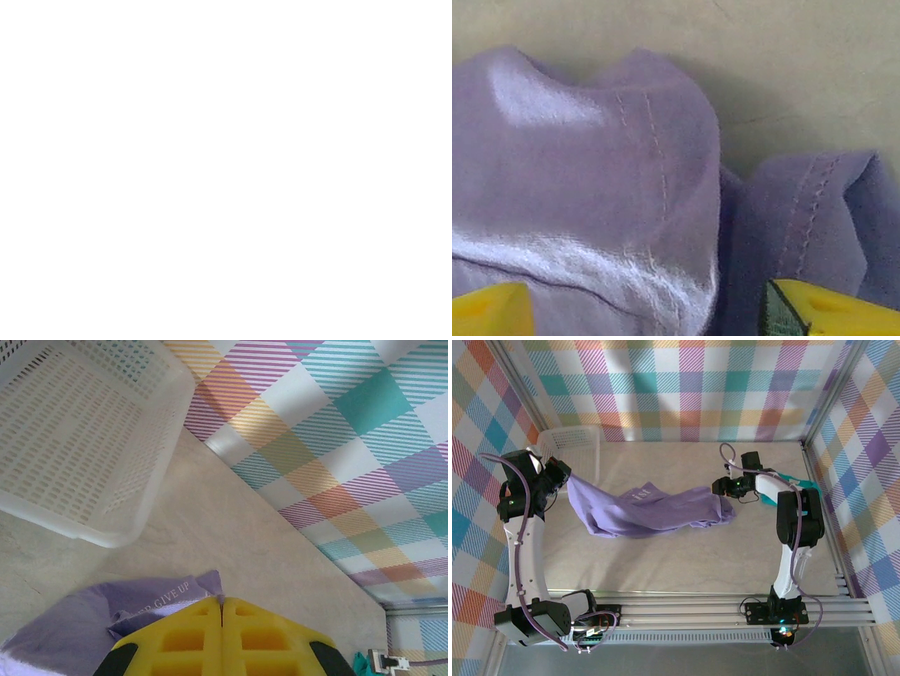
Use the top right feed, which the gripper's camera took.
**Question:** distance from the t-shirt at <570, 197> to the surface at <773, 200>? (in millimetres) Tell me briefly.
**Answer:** That's roughly 58 mm.

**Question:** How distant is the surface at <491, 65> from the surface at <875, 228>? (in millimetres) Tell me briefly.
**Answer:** Straight line: 127 mm.

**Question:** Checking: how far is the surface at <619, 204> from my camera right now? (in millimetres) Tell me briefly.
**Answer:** About 134 mm.

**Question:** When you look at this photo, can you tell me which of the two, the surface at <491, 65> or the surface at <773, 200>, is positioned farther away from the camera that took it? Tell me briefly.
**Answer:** The surface at <491, 65> lies farther out.

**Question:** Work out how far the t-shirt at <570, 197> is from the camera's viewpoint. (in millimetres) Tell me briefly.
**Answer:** Looks like 143 mm.

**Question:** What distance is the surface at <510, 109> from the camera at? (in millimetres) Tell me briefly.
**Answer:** 158 mm or so.

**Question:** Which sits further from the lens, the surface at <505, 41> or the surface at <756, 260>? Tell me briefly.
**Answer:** Looks like the surface at <505, 41>.

